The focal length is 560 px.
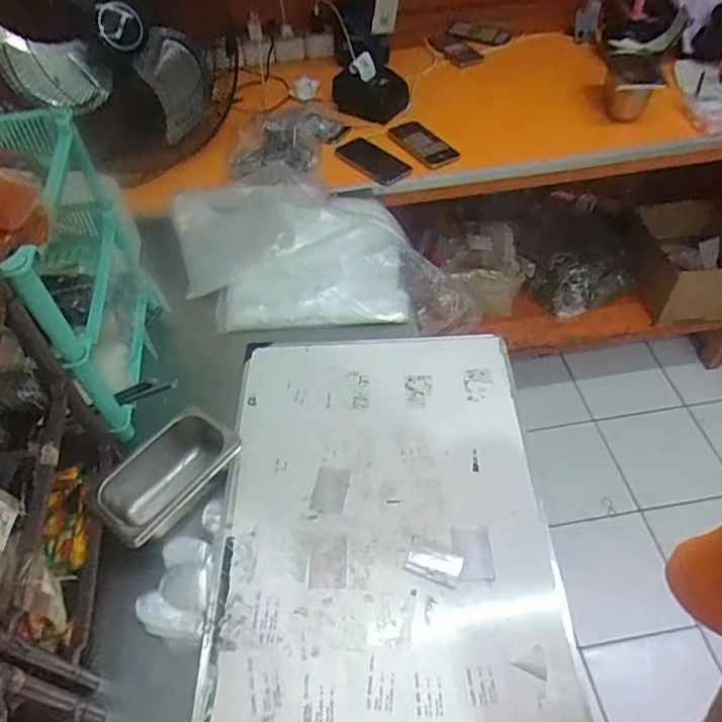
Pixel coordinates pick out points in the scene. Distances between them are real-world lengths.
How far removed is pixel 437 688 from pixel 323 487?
251mm

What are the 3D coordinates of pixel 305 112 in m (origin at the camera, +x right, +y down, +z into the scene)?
(-0.123, -0.553, 1.254)

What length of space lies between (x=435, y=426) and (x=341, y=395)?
14.0cm

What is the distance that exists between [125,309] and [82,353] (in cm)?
29.4

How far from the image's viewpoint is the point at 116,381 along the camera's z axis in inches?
32.39

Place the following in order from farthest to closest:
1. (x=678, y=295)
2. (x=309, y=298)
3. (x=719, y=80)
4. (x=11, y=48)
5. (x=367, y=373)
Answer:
(x=678, y=295) → (x=719, y=80) → (x=11, y=48) → (x=309, y=298) → (x=367, y=373)

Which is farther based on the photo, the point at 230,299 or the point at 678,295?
the point at 678,295

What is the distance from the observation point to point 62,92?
1079mm

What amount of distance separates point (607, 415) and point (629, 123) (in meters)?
0.855

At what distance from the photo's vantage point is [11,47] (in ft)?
3.284

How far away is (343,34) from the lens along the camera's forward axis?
1426mm

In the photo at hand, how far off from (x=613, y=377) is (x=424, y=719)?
144.5 cm

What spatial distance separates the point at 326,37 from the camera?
57.73 inches

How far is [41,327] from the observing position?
0.580 m

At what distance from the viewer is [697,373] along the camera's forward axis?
1.769m

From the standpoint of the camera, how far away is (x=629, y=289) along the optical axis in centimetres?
165.1

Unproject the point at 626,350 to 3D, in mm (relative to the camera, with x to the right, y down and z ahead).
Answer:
(803, -32, 1705)

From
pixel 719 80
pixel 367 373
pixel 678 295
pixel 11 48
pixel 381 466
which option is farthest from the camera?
pixel 678 295

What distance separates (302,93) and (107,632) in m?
1.226

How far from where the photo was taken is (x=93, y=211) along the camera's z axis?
0.796 metres

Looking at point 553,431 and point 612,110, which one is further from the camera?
point 553,431

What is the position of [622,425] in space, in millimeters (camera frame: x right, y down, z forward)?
(798, 196, 1718)

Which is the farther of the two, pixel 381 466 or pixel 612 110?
pixel 612 110
